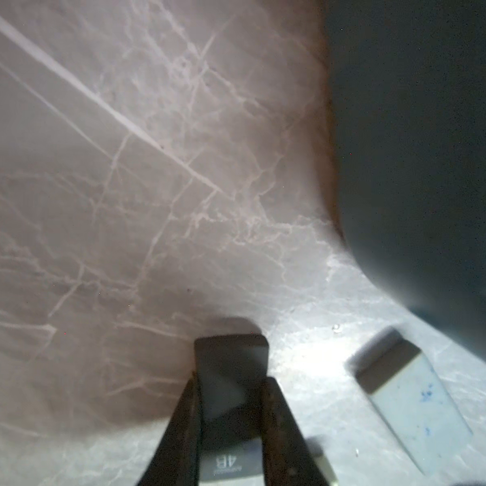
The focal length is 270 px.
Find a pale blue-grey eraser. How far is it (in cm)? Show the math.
Position in the image: (408, 404)
Opposite edges: (381, 355), (452, 455)
Size in pixels = sqrt((452 - 381)^2 + (455 - 355)^2) = 123 px
Actual size: about 4.5 cm
Depth = focal length * actual size / size in pixels = 270 * 4.5 / 123 = 9.9 cm
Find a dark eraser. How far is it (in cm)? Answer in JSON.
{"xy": [227, 361], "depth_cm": 8.9}
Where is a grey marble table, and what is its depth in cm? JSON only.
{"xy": [21, 210], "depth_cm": 8.4}
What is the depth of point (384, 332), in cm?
10.5
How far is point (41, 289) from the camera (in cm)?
8.8
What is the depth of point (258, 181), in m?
0.091
